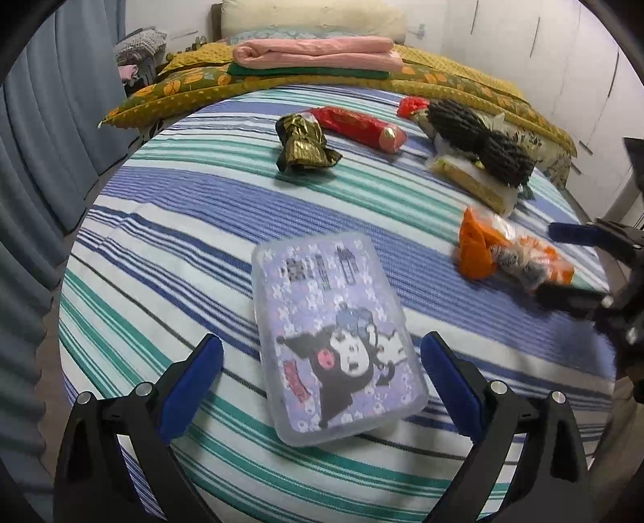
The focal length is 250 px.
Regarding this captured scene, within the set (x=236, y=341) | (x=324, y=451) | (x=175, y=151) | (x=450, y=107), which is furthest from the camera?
(x=175, y=151)

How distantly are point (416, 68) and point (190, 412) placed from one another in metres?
0.73

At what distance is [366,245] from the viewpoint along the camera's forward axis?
0.390ft

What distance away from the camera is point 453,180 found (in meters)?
0.22

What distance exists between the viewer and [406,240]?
16.9cm

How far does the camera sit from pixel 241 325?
0.12 m

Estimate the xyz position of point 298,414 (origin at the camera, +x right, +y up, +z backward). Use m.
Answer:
(-0.008, -0.052, -0.073)

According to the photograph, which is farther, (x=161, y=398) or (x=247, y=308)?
(x=247, y=308)

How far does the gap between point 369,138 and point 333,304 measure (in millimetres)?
203

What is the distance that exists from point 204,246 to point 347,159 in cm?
15.5

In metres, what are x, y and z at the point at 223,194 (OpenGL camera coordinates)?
(-0.079, 0.055, -0.185)

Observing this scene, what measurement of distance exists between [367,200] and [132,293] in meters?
0.18

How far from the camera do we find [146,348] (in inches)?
4.28

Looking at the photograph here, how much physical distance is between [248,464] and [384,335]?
0.09 m

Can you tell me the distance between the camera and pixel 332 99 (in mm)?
344

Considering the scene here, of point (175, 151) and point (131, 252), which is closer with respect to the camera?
point (131, 252)

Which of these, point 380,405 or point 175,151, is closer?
point 380,405

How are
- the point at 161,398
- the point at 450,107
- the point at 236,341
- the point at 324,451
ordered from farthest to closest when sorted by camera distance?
the point at 450,107
the point at 236,341
the point at 324,451
the point at 161,398

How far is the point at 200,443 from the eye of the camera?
8.4 centimetres

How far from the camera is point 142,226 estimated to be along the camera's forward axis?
0.16m

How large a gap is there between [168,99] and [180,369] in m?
0.47

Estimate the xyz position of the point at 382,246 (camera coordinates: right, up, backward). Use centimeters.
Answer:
(4.0, 1.0, -16.3)

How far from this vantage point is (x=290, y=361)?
0.08m
